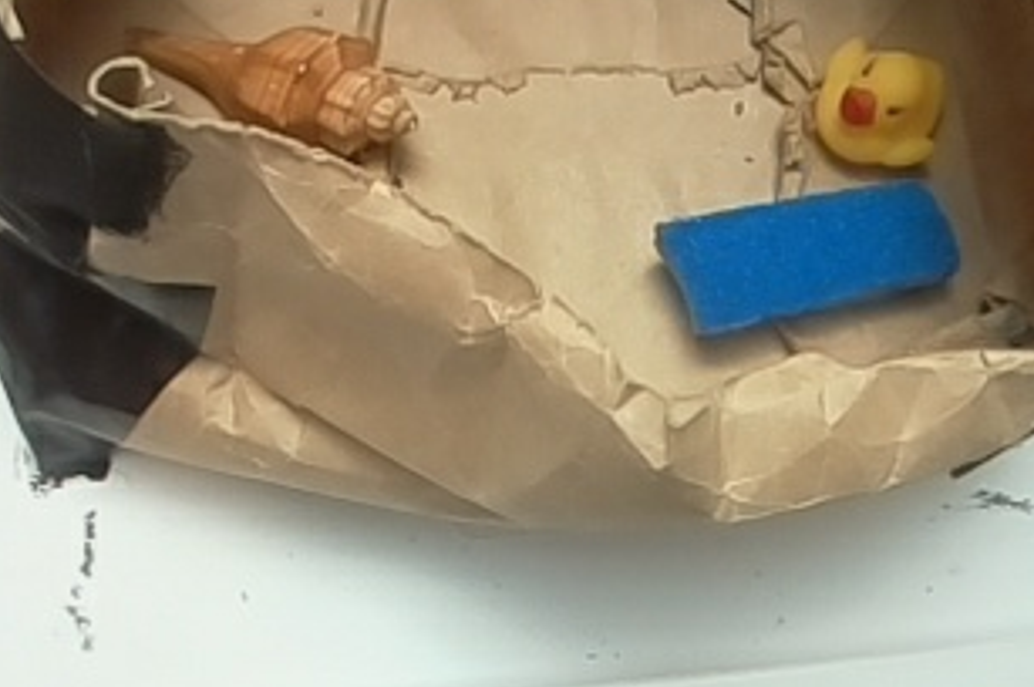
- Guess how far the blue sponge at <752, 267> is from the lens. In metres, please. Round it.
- 0.28 metres
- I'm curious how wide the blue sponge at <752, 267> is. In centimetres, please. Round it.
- 3 centimetres
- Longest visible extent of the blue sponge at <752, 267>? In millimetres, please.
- 70 millimetres
